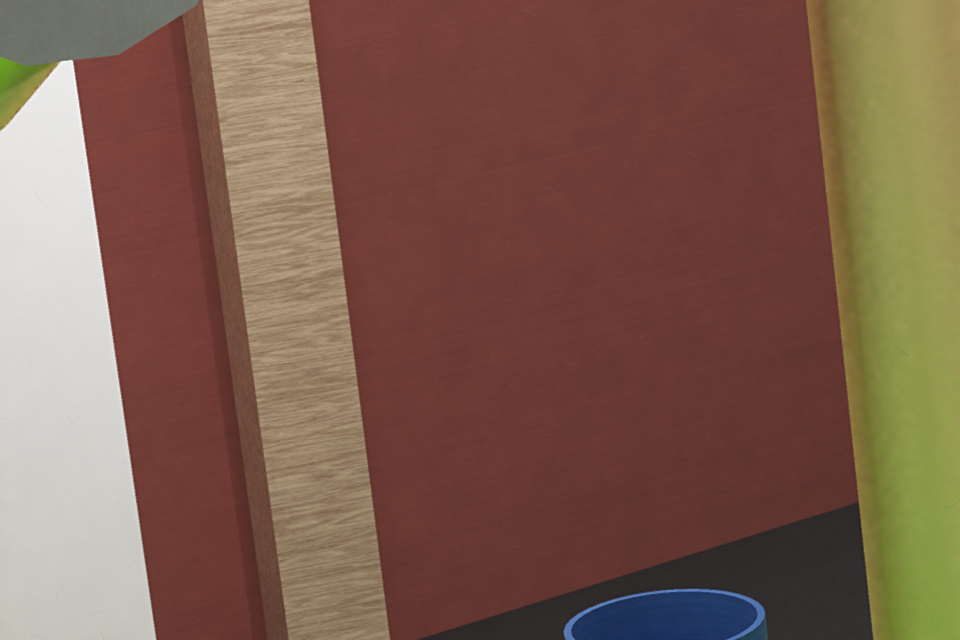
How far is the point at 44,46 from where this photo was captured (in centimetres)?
83.1

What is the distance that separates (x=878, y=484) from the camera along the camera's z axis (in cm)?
96.3

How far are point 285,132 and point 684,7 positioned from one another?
0.82m

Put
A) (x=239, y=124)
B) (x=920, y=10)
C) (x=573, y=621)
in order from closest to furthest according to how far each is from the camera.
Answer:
(x=920, y=10) < (x=573, y=621) < (x=239, y=124)

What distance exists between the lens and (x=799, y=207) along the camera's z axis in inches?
197.32

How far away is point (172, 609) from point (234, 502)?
169 mm

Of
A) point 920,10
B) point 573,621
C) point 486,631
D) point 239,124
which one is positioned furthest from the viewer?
point 486,631

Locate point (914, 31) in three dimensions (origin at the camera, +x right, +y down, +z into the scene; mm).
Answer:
(120, -80, 915)

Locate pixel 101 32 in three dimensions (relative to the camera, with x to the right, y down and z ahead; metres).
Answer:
(-0.095, -0.072, 0.832)

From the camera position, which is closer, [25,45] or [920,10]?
[25,45]

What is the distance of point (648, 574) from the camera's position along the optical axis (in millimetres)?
4916

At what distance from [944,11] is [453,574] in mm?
3883

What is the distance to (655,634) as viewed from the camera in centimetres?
143.0

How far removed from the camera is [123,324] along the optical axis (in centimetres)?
442.7

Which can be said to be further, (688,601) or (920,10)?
(688,601)

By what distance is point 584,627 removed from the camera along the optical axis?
1410 mm

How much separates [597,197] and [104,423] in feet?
5.10

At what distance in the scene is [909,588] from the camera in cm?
96.3

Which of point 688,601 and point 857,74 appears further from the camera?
point 688,601

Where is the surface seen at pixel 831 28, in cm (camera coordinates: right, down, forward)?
(9.9, -8.2, 93.2)

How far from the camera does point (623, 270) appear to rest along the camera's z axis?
191.06 inches

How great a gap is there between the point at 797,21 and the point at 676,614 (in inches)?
141.87

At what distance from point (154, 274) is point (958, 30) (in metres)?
3.58
